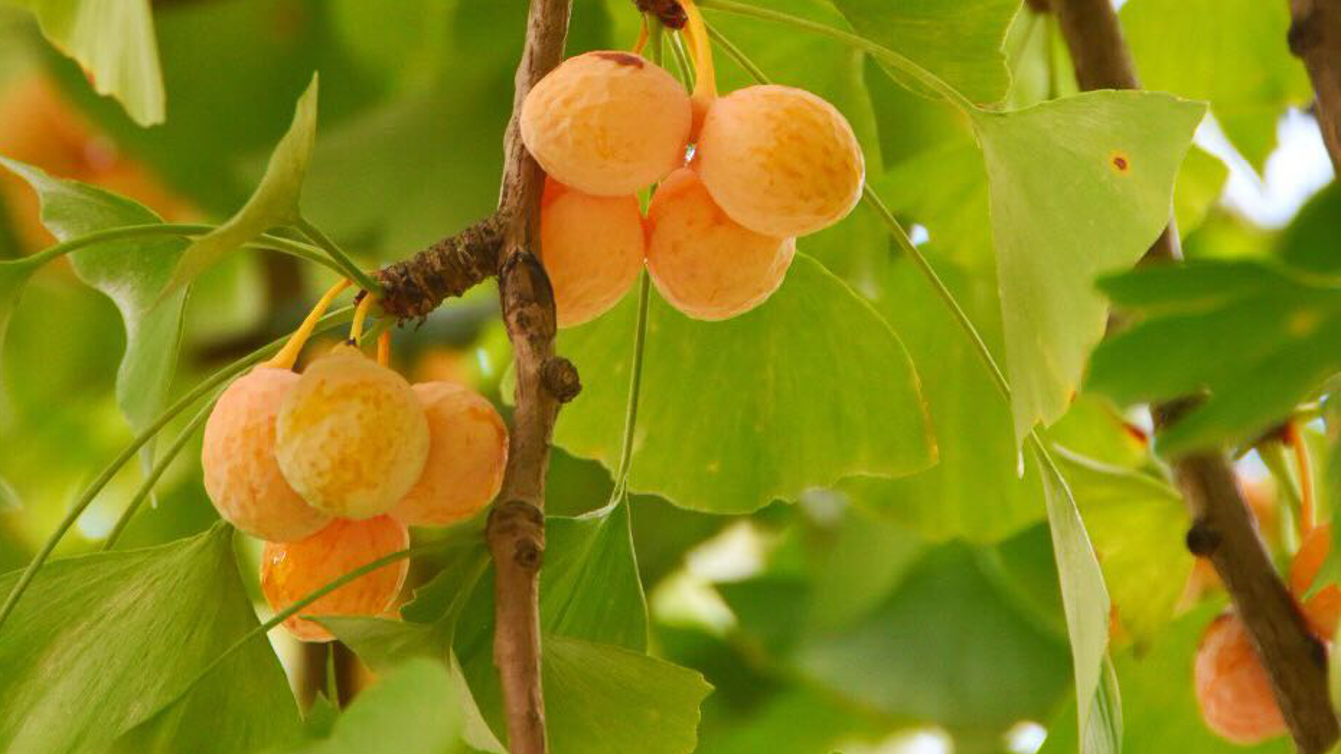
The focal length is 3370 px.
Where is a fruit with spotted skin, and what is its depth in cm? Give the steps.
Pixel: (254, 457)
Endpoints: (242, 375), (266, 537)
Span in pixels = √((266 − 242)² + (537 − 375)²) = 164 px
True span ≈ 2.5 cm
Distance from the camera = focal length × true span ÷ span in pixels = 3370 × 2.5 ÷ 164 = 51.4 cm
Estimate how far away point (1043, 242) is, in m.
0.543
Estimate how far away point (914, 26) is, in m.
0.611
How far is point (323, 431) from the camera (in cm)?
49.7
